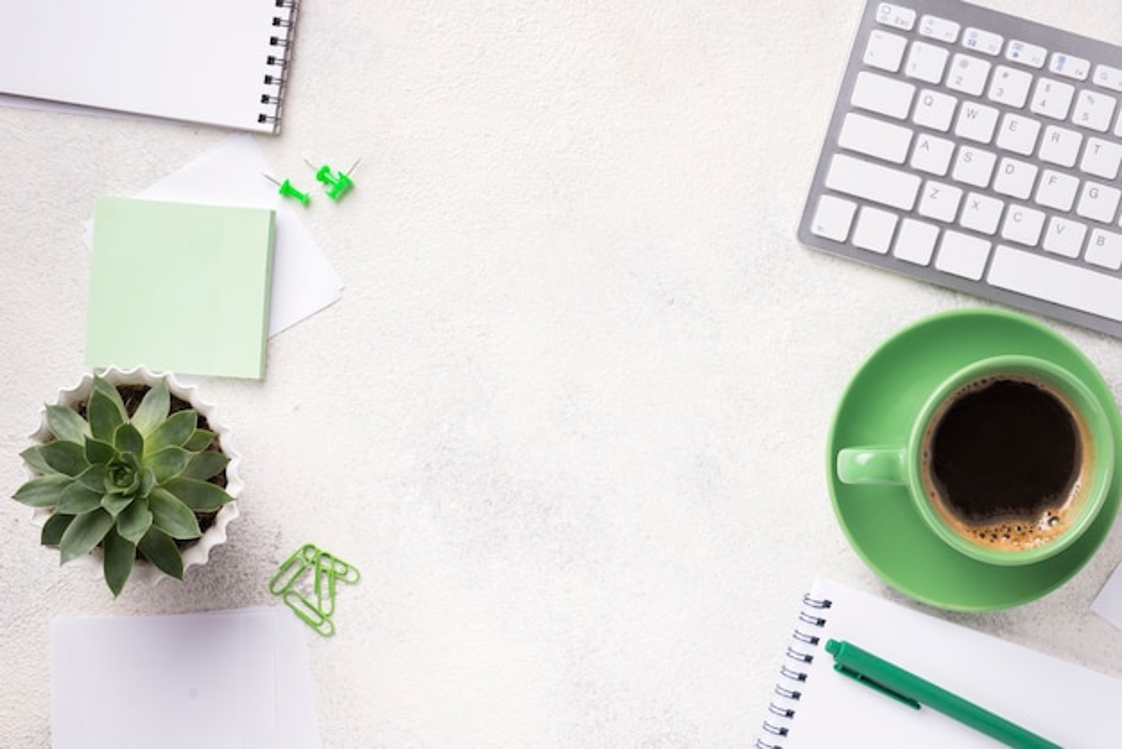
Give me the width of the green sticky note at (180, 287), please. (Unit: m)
About 0.076 meters.
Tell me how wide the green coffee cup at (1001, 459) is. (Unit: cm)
I'd put it at 8.2 centimeters.
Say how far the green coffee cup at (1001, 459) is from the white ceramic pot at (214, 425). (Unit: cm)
Around 31.8 centimeters, point to point.
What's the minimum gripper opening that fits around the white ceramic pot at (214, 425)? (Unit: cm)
Somewhere near 8.4 centimeters.
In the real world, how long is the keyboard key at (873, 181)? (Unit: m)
Roughly 0.037 meters at its longest.
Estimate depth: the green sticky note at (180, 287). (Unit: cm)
71.9 centimeters.
